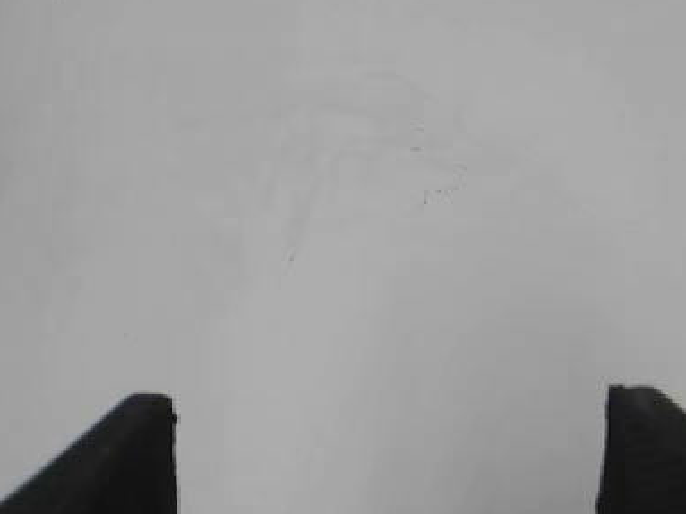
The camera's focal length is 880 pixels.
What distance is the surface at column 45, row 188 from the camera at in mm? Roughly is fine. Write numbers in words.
four hundred seventy-four millimetres

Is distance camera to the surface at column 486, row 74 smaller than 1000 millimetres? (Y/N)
Y

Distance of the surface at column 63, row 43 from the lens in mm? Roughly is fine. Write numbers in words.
five hundred forty-five millimetres

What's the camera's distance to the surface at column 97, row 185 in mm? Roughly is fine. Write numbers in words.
four hundred seventy-three millimetres

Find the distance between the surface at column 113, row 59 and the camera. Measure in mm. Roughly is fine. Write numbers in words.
five hundred thirty-four millimetres

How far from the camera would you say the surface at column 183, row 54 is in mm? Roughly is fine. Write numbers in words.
five hundred thirty-three millimetres

